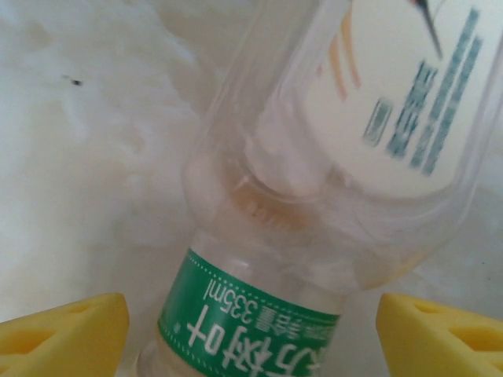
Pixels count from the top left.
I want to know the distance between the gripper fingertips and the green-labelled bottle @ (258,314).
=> 20 mm
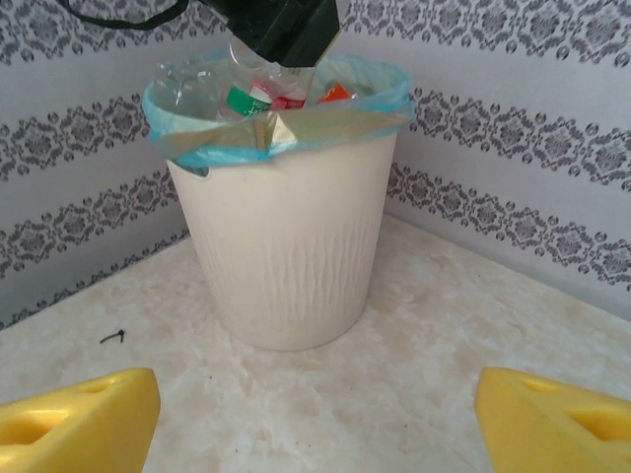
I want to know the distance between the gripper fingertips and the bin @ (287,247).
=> 286 mm
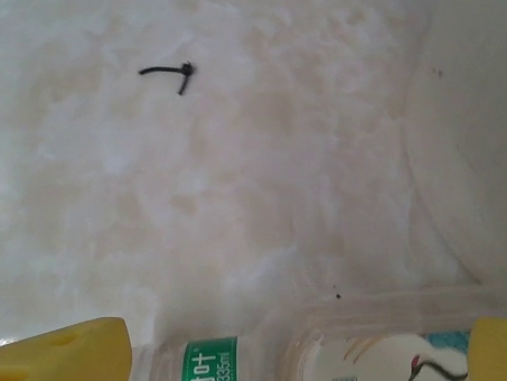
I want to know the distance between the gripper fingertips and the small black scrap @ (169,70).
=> 196 mm
